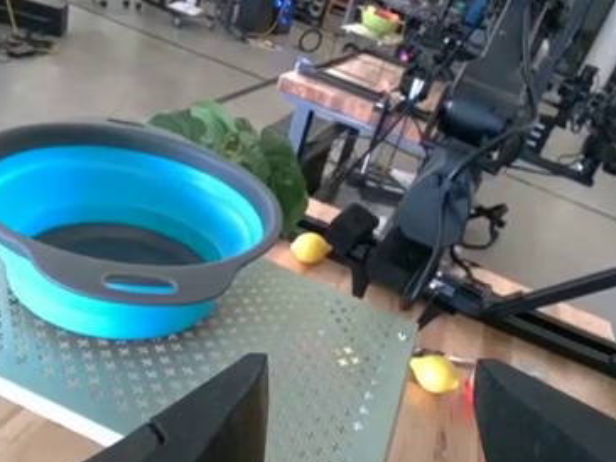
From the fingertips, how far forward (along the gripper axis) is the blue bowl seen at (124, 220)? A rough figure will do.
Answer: Something like 33 centimetres.
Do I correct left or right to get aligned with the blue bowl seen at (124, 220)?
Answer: Left, that's it.
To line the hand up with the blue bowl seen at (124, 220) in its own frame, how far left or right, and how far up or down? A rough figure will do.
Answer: The gripper should go 17 centimetres to the left and 4 centimetres down.
